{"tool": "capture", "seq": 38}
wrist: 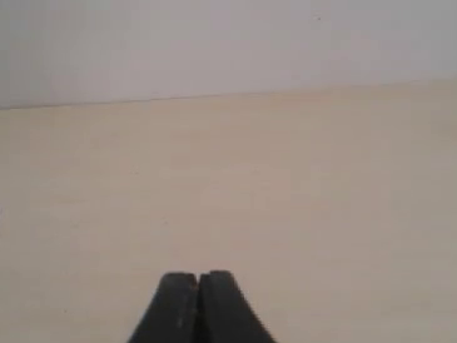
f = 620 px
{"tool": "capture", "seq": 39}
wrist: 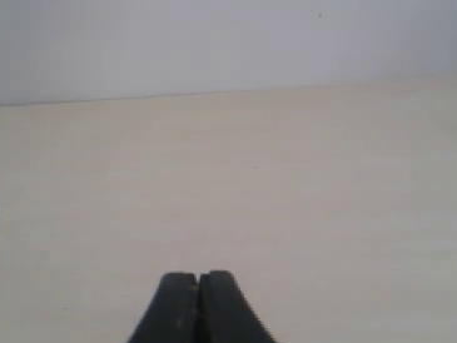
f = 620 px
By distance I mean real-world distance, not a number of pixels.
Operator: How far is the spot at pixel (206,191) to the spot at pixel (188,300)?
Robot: 40.7 cm
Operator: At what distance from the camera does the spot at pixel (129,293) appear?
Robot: 40.9 cm
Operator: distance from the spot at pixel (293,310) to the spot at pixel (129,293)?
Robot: 10.7 cm
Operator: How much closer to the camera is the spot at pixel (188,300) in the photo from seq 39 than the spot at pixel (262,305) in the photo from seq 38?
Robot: 29.4 cm
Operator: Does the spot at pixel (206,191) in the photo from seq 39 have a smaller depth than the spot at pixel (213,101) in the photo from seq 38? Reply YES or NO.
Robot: YES
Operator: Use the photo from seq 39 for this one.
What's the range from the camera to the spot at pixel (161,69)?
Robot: 64.7 cm
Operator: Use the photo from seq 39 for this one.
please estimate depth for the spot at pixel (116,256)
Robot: 44.3 cm
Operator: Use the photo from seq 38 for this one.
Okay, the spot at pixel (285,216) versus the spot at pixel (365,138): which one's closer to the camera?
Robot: the spot at pixel (285,216)
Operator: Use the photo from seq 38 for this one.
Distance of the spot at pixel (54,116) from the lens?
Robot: 65.7 cm
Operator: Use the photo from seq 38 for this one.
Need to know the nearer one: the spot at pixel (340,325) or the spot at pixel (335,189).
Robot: the spot at pixel (340,325)
